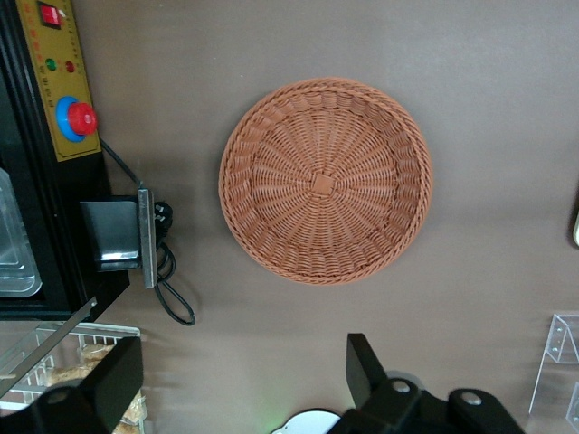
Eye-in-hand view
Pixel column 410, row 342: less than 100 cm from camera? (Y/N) Y
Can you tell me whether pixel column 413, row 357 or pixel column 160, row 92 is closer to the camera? pixel column 160, row 92
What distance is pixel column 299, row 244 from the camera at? ~55.9 cm
